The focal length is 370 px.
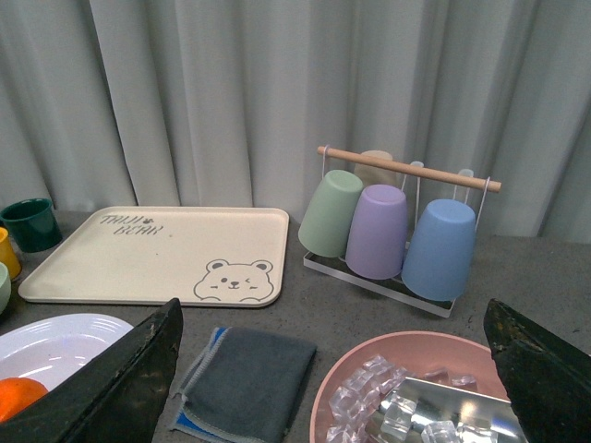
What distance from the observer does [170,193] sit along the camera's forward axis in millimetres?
713

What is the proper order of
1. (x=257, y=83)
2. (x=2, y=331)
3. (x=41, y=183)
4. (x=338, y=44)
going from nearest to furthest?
(x=2, y=331) → (x=338, y=44) → (x=257, y=83) → (x=41, y=183)

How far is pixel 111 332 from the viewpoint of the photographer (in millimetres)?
428

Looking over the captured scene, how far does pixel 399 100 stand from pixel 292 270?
31.8 cm

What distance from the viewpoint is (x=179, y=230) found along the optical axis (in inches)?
26.53

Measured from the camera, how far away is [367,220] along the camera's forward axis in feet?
1.465

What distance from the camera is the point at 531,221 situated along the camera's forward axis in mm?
662

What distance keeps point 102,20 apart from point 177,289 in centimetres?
40.3

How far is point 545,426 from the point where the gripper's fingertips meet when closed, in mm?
55

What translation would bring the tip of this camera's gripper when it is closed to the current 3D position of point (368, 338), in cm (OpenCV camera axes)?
(8.3, 11.7, 35.5)

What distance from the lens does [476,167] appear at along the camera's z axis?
61.7cm

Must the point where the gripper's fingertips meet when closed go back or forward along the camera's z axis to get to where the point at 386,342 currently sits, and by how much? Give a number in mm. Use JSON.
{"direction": "forward", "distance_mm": 230}

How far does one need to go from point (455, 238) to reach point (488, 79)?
29.9 centimetres

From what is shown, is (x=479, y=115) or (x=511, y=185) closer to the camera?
(x=479, y=115)

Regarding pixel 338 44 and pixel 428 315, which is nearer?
pixel 428 315

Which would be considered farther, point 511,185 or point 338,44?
point 511,185

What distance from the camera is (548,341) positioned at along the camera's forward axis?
8.0 centimetres

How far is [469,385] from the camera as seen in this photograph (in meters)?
0.317

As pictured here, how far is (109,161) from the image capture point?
2.203 ft

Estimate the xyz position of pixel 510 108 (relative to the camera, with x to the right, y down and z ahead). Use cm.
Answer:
(36.3, -19.9, 61.7)

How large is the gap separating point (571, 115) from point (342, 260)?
42.0 cm

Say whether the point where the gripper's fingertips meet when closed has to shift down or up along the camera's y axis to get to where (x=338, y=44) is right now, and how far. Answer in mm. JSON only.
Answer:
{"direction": "up", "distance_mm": 297}

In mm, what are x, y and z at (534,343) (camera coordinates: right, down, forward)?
(53, 26, 81)

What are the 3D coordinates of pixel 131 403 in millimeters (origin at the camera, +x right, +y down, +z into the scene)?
(-34, 37, 75)

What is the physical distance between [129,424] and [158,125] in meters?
0.629

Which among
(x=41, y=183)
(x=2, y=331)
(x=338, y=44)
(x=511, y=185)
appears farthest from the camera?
(x=41, y=183)

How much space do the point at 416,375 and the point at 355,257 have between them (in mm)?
175
